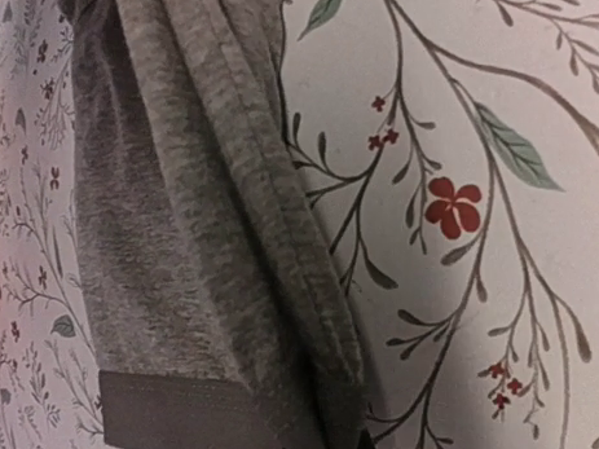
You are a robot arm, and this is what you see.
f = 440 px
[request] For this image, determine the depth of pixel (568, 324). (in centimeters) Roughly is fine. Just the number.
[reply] 9
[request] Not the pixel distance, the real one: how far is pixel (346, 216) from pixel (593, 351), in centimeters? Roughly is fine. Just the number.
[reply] 8
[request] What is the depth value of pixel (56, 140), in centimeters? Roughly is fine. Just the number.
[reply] 23
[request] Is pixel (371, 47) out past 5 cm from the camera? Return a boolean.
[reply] True
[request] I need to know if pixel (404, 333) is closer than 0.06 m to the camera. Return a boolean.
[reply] False
